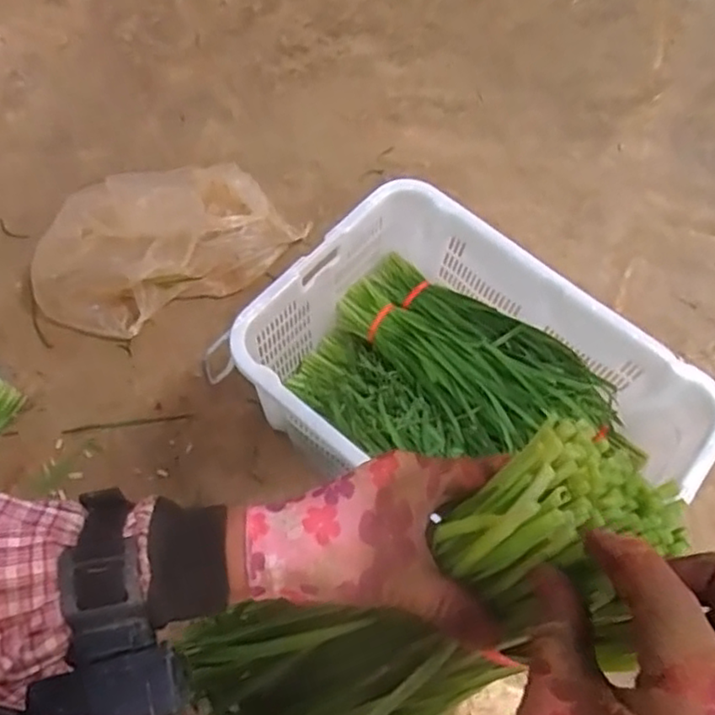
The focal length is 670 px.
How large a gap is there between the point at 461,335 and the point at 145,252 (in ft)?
2.262

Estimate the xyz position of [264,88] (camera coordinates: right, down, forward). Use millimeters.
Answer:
(-246, -709, 1734)

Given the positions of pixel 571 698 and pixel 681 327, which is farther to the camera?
pixel 681 327

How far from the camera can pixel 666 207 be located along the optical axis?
5.414ft

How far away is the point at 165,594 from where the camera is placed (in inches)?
13.12

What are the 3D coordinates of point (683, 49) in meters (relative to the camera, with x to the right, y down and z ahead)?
(0.926, -0.877, 1.901)

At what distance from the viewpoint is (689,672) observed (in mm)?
216

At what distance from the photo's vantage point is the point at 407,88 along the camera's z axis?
1.763m

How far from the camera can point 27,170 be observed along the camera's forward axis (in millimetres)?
1543

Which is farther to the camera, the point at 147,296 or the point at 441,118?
the point at 441,118

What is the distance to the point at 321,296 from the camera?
1.205 m

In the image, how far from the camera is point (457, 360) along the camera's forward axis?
1.155m

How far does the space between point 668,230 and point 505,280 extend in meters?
0.674

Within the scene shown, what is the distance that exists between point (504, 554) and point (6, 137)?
1.700 metres

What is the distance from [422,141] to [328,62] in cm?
35.5

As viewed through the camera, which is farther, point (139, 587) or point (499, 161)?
point (499, 161)

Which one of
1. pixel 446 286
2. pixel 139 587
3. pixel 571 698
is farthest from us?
pixel 446 286

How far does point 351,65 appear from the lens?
69.99 inches

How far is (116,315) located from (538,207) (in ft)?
3.307

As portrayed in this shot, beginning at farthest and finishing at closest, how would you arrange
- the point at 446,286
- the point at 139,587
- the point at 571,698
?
the point at 446,286 > the point at 139,587 > the point at 571,698

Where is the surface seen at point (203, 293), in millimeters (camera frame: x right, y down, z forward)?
(-333, -138, 1431)

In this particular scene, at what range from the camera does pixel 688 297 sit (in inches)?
60.82

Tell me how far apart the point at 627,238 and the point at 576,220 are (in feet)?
0.420
